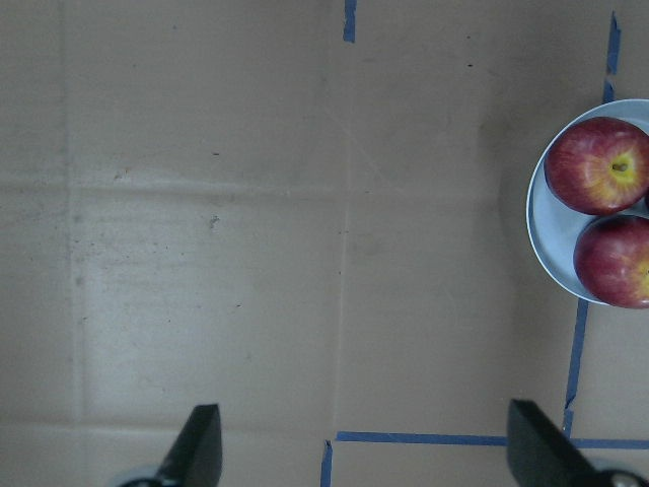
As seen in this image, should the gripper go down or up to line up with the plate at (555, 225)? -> up
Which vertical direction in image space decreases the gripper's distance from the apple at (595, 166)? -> up
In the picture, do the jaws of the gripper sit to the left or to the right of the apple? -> left
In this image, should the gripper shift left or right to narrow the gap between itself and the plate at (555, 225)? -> right
